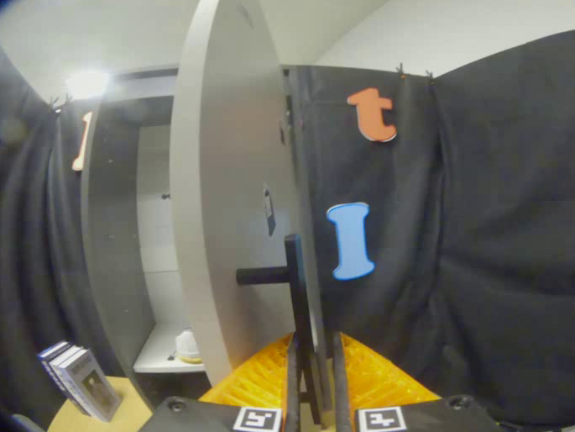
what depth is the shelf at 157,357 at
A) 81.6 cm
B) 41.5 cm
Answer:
B
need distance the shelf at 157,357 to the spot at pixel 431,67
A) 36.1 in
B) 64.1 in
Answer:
B
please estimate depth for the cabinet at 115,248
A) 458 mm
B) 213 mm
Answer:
A
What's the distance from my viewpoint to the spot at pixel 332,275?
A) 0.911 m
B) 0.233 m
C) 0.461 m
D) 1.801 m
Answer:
A
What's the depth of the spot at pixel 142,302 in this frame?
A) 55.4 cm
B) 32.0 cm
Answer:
A
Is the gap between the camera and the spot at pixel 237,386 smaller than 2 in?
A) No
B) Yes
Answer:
A
